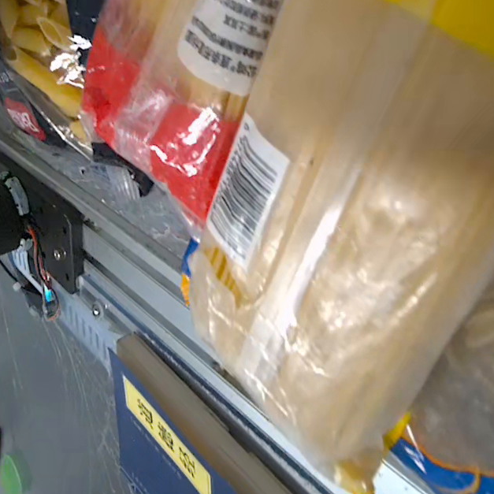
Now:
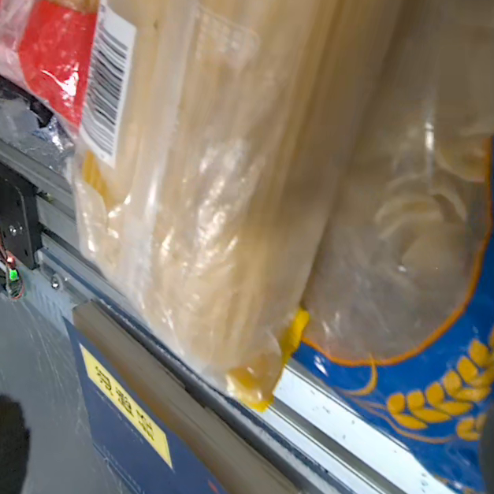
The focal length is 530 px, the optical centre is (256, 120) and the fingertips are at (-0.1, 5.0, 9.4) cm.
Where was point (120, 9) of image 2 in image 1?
[271, 137]
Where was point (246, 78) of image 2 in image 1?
[406, 233]
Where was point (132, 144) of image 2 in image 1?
[271, 256]
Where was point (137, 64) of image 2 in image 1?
[286, 190]
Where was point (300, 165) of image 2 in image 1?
[441, 307]
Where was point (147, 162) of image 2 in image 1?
[286, 276]
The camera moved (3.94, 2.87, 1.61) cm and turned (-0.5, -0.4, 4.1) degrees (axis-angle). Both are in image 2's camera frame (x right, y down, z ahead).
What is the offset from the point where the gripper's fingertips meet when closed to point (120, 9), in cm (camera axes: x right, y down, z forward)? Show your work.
Same point in image 1: (271, 137)
Lens distortion: small
Corrected for the turn = (271, 137) rotated by (0.5, 0.4, -4.1) degrees = (276, 131)
Disparity in x = 276 - 120 = 156 px
Pixels from centre = 276 - 256 = 20 px
Depth = (focal length * move right - pixels from centre * move ahead) / disparity = (530 * 3.94 - 20 * 1.61) / 156 = (2088.2 - 32.2) / 156 = 2056 / 156 = 13.2 cm
Right of the camera ~ -3.4 cm
Down from the camera ~ -2.6 cm
Offset = (right, down, depth) - fingertips = (-3.4, -2.6, 13.2) - (-0.1, 5.0, 9.4) = (-3.3, -7.6, 3.8) cm
Between the fingers? no
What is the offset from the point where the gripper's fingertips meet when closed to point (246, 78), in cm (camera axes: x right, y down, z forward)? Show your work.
Same point in image 1: (406, 233)
Lens distortion: small
Corrected for the turn = (406, 233) rotated by (0.5, 0.4, -4.1) degrees = (417, 217)
Disparity in x = 417 - 246 = 171 px
Pixels from centre = 417 - 256 = 161 px
Depth = (focal length * move right - pixels from centre * move ahead) / disparity = (530 * 3.94 - 161 * 1.61) / 171 = (2088.2 - 259.21) / 171 = 1828.99 / 171 = 10.7 cm
Right of the camera = (x - centre x) * depth / focal length = (246 - 256) * 10.7 / 530 = -0.2 cm
Down from the camera = (y - centre y) * depth / focal length = (78 - 120) * 10.7 / 530 = -0.8 cm
Offset = (right, down, depth) - fingertips = (-0.2, -0.8, 10.7) - (-0.1, 5.0, 9.4) = (-0.1, -5.8, 1.3) cm
Between the fingers? no
